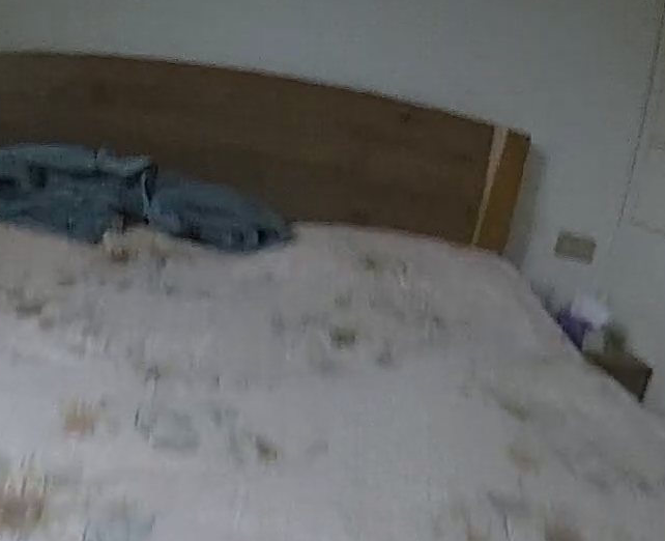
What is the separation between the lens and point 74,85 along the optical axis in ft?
5.291

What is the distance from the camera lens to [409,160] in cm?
186.0

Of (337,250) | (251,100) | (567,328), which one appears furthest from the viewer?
(567,328)

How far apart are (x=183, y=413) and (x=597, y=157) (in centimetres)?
180.7

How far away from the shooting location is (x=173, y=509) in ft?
1.802

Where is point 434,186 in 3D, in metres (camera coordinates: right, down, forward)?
(0.303, -0.260, 1.893)

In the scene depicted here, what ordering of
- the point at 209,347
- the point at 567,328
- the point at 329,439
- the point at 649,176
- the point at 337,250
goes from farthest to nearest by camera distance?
the point at 649,176
the point at 567,328
the point at 337,250
the point at 209,347
the point at 329,439

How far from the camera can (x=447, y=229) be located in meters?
1.926

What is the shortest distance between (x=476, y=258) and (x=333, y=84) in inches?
25.34

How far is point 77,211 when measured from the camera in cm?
134.4

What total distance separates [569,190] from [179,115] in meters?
1.274

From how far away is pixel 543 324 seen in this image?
57.42 inches

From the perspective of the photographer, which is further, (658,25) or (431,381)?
(658,25)

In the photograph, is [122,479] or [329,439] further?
[329,439]

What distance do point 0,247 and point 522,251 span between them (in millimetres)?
1595

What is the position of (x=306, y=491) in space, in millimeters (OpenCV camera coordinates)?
(-26, 227, 628)

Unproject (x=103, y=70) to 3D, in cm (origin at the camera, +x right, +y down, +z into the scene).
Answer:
(-60.7, -57.6, 162.5)

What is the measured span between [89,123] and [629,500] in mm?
1553

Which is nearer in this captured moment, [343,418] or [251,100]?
[343,418]

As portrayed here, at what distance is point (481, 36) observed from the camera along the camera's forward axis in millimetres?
1882

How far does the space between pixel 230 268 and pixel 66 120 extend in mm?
695

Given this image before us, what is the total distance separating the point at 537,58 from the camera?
1.933 meters

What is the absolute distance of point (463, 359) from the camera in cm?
116.4
